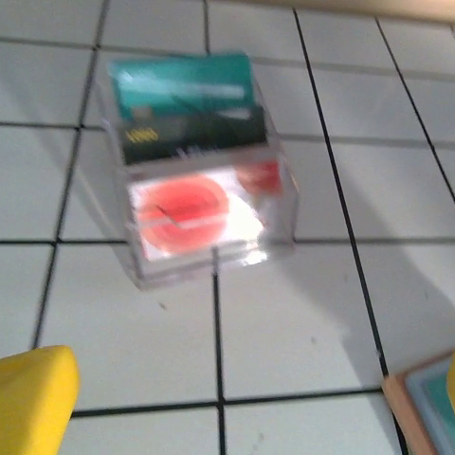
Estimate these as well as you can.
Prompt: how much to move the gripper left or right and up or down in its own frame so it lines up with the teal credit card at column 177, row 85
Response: left by 51 millimeters, up by 50 millimeters

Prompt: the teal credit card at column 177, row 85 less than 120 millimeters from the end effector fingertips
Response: no

